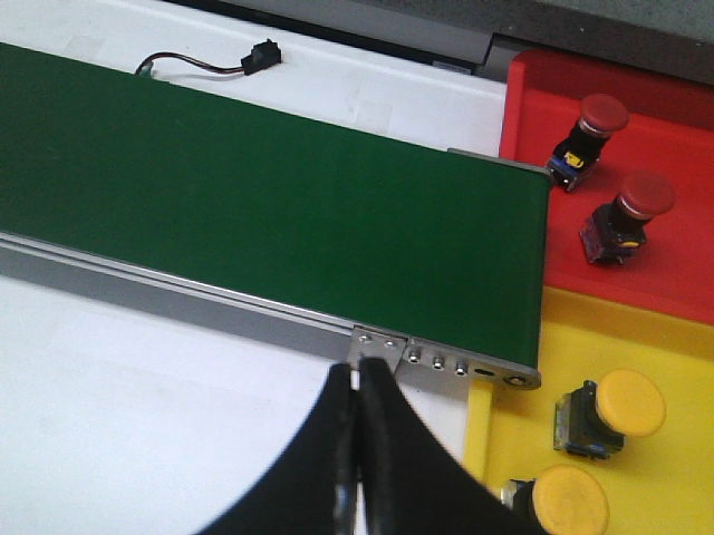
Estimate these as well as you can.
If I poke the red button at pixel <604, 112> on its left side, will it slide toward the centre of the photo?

no

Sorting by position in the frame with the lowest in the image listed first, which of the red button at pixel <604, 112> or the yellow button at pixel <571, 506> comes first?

the yellow button

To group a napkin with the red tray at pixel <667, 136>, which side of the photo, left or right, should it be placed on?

right

